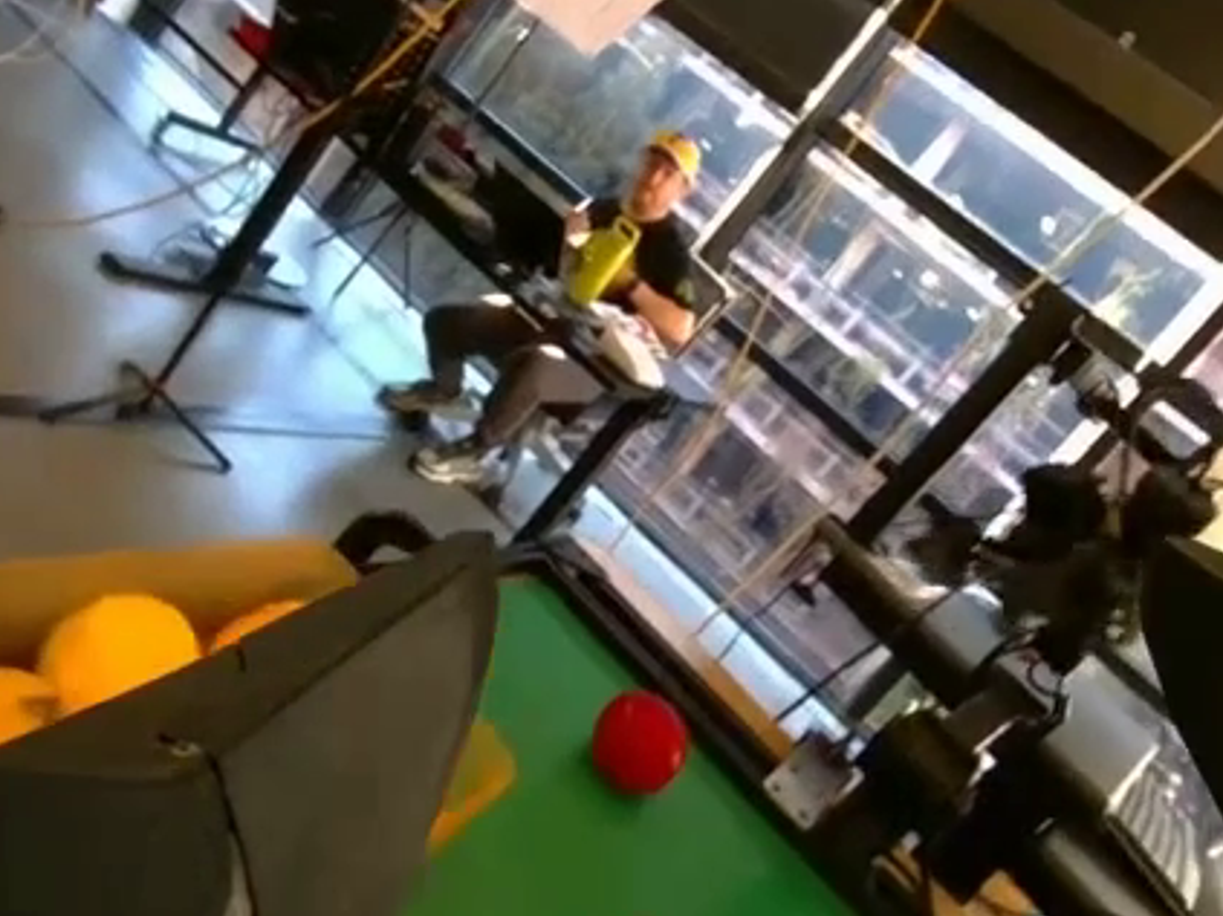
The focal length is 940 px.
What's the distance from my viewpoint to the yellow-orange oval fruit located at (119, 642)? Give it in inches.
15.7 in.
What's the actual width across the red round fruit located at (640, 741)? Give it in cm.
That'd be about 6.5 cm.
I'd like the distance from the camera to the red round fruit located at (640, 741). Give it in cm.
It's about 64.9 cm away.
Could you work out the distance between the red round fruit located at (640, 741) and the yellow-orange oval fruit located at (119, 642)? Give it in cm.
The distance is about 34.8 cm.
